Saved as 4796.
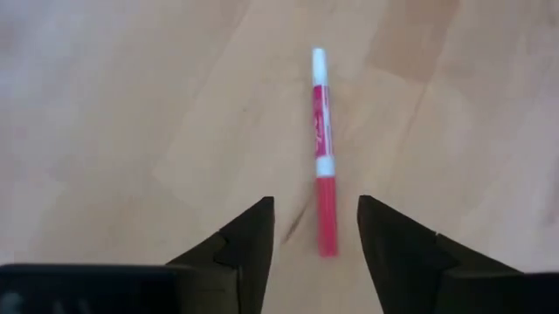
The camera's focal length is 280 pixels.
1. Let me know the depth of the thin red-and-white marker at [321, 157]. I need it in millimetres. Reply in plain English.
Around 184 millimeters.
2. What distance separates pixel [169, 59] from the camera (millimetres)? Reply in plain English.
Close to 203 millimeters.
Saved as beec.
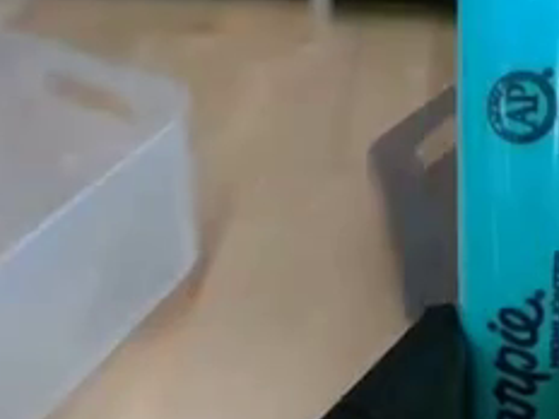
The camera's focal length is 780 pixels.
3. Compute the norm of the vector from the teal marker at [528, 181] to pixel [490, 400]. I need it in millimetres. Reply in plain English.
About 26 millimeters.
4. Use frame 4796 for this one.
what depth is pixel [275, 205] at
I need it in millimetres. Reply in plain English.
The camera is 178 millimeters from pixel [275, 205].
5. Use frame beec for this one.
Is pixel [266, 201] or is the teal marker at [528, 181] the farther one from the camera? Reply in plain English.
Pixel [266, 201] is the farther one.
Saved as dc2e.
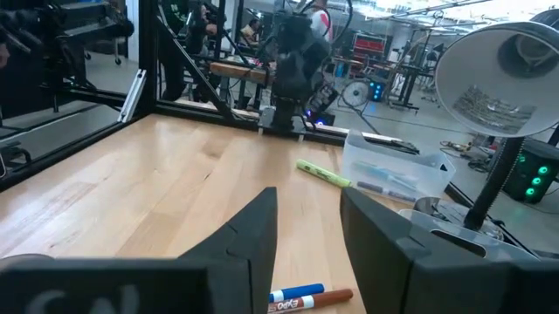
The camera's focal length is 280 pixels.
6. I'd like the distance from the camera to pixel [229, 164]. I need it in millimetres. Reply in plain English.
Pixel [229, 164] sits about 597 millimeters away.
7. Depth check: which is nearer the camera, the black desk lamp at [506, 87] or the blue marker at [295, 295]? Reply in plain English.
The blue marker is nearer the lens.
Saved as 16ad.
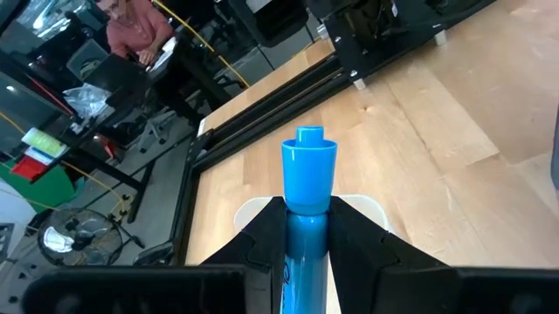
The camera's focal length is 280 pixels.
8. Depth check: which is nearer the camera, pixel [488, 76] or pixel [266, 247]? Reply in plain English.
Pixel [266, 247] is the nearer one.
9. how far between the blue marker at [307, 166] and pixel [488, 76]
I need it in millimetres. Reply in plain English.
It's about 285 millimeters.
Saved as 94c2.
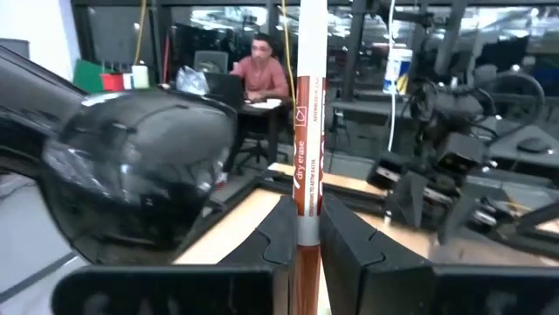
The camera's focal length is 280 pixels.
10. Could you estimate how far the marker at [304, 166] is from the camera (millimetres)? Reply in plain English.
Estimated at 97 millimeters.
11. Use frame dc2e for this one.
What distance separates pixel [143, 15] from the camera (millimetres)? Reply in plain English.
Depth: 718 millimeters.
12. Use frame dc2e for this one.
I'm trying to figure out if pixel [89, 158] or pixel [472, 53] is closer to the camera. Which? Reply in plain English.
Pixel [472, 53], by the look of it.
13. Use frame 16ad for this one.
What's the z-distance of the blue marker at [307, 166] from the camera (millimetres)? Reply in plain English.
85 millimeters.
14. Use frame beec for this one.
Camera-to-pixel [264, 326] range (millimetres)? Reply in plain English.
The camera is 341 millimeters from pixel [264, 326].
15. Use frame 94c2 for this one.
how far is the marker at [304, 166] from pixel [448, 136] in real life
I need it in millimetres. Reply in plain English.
Just about 374 millimeters.
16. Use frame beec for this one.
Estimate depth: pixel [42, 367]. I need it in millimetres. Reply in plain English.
That's 307 millimeters.
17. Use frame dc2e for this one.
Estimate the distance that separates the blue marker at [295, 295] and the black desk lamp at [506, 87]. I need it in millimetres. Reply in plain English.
About 347 millimeters, straight-line.
